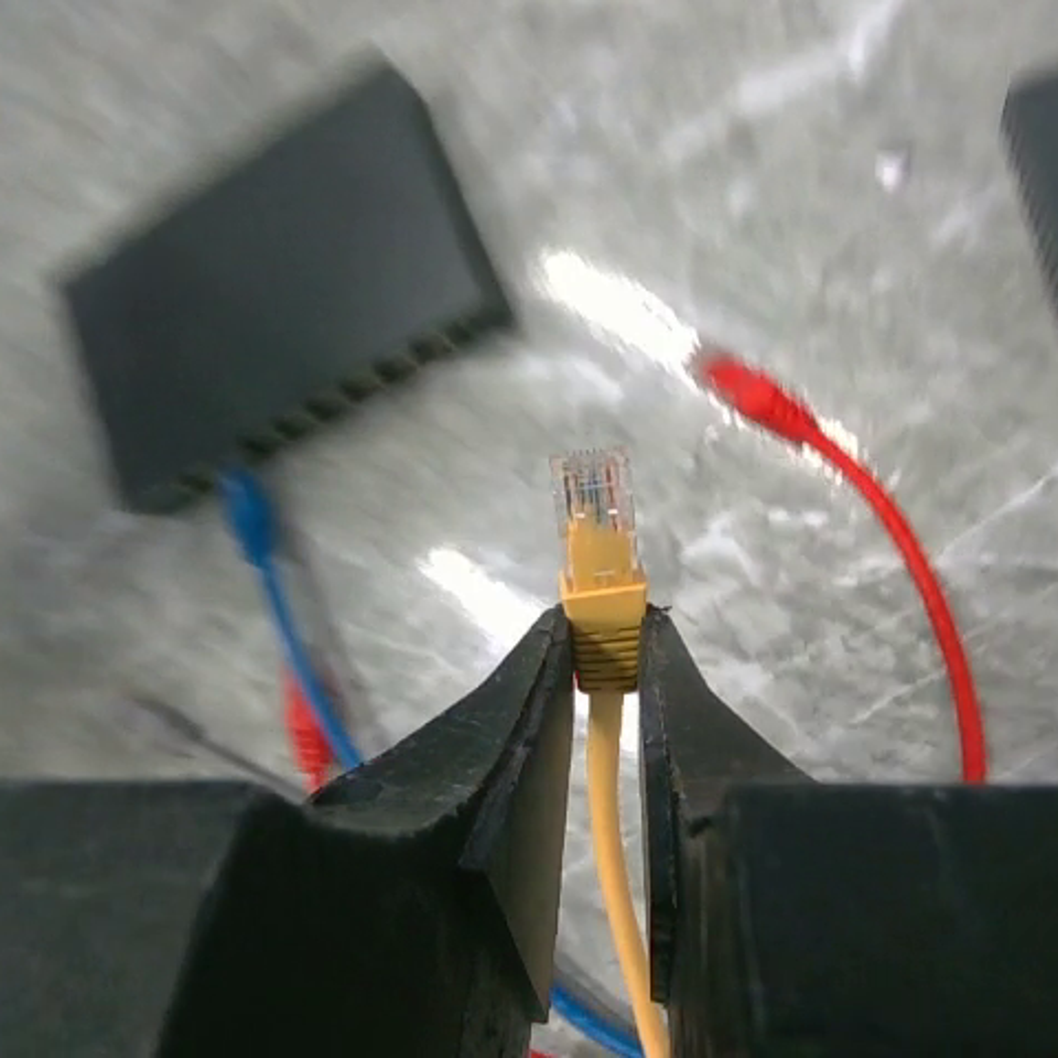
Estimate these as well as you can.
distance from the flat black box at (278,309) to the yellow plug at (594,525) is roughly 21.4 cm
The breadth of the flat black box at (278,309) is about 9.7 cm.
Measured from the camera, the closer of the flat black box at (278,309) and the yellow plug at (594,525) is the yellow plug.
